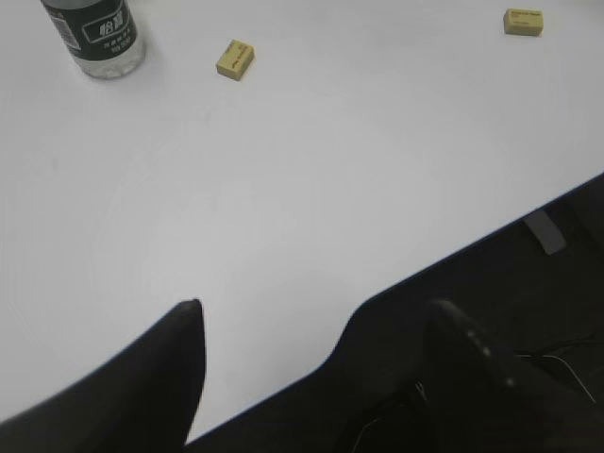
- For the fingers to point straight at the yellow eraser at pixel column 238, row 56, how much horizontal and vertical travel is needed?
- 6.0 centimetres left and 5.5 centimetres up should do it.
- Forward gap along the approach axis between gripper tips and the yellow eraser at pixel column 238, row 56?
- Around 32.6 centimetres forward.
